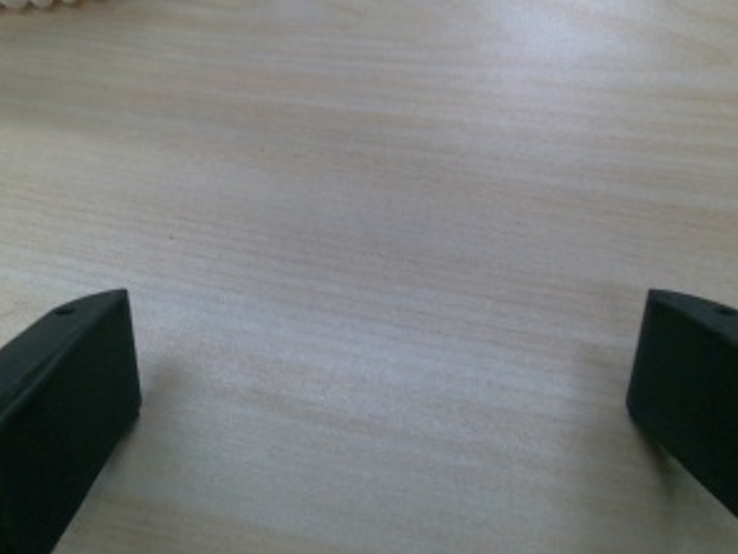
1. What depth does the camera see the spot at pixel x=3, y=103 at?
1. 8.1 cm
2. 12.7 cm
2.
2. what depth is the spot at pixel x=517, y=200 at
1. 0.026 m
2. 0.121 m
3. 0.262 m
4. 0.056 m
2.
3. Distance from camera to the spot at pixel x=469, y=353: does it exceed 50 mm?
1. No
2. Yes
2.
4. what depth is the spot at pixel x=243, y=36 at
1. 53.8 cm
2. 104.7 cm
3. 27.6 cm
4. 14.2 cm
4.
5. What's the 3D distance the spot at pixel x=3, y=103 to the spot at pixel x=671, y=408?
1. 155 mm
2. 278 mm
1.
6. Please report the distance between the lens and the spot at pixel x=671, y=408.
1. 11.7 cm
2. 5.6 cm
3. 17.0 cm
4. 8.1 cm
4.
